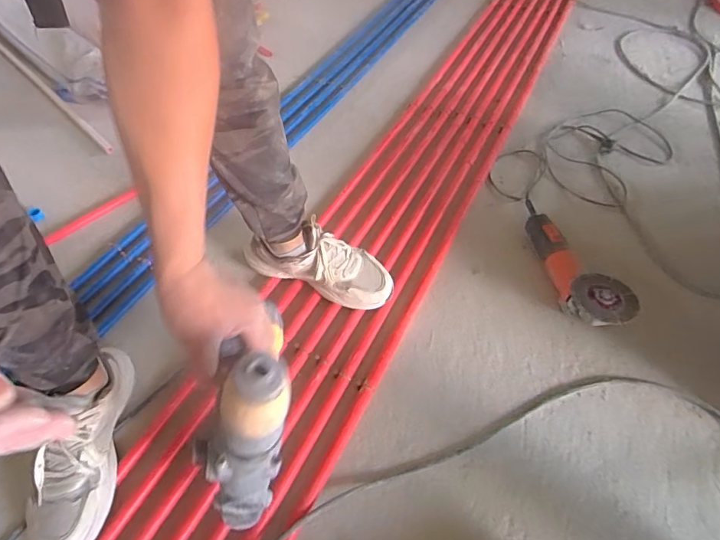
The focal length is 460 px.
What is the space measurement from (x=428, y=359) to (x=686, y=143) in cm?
94.6

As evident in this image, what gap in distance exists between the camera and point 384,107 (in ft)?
4.312

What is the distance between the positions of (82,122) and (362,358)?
106.4cm

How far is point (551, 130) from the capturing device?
4.048 ft

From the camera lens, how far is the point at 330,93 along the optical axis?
133.6 cm

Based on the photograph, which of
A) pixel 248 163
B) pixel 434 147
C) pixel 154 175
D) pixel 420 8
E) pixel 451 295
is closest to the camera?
pixel 154 175

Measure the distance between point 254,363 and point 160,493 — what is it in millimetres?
435

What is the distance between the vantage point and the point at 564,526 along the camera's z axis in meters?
0.677

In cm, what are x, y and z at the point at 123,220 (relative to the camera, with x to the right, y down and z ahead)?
(-52.5, -11.1, 96.6)

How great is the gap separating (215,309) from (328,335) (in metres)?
0.437

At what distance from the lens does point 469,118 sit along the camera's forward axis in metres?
1.240

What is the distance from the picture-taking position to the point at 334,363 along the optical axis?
2.621 ft

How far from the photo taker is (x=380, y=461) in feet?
2.351

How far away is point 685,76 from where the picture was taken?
139.7 centimetres

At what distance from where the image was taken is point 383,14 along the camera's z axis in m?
1.607

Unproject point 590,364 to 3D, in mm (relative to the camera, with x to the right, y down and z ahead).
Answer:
(386, 154, 825)

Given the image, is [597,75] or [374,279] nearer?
[374,279]

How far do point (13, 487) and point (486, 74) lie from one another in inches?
58.25

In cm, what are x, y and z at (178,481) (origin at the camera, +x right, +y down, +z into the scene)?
(-26.0, 29.6, 65.9)

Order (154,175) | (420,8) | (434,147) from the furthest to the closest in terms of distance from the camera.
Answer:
1. (420,8)
2. (434,147)
3. (154,175)

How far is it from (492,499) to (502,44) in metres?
1.402

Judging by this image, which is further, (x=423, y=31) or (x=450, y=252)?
(x=423, y=31)

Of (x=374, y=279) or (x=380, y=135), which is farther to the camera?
(x=380, y=135)
